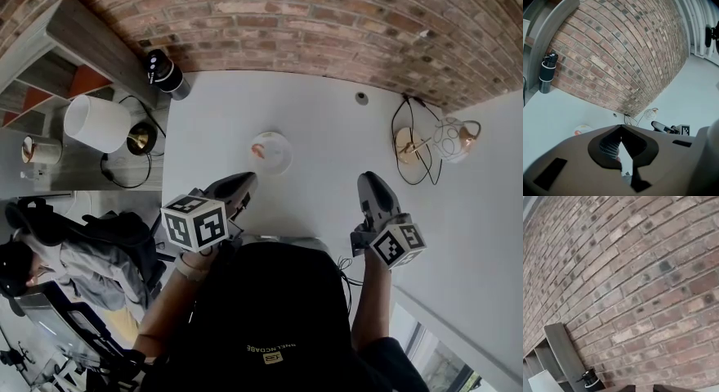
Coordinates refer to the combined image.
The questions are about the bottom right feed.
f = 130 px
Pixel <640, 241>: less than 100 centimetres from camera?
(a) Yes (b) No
a

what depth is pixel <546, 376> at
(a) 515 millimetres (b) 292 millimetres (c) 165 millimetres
a

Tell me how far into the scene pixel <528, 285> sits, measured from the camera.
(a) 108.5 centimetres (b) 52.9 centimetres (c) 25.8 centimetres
a

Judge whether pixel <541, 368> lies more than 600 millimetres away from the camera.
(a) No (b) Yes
b

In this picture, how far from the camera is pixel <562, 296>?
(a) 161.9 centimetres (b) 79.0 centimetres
b

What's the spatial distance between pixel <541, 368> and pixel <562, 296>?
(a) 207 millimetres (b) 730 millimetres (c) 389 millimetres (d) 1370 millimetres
b

